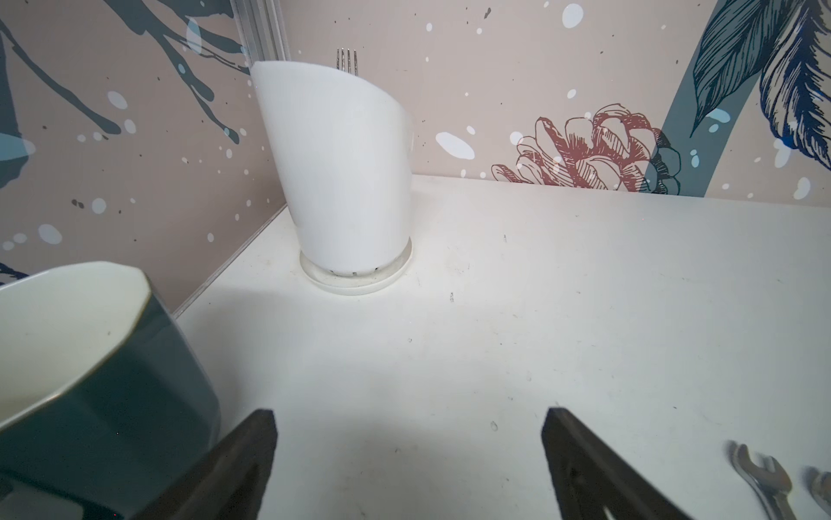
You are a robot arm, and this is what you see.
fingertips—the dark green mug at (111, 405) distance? Roughly 4.4 inches
